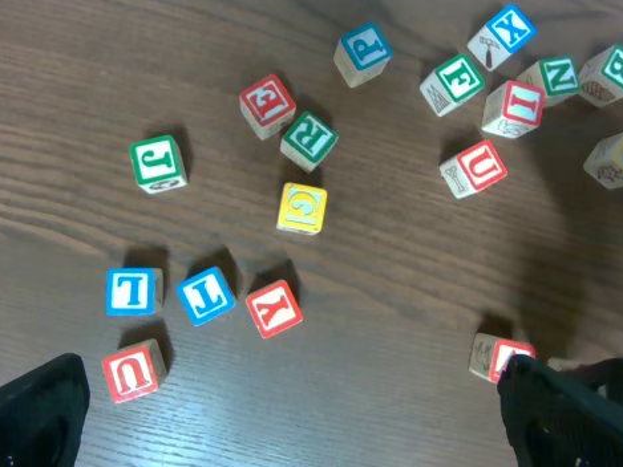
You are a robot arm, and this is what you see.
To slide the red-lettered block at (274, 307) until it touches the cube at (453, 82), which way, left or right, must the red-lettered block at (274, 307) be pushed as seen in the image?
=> right
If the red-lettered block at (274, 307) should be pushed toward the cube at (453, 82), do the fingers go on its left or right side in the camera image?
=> left
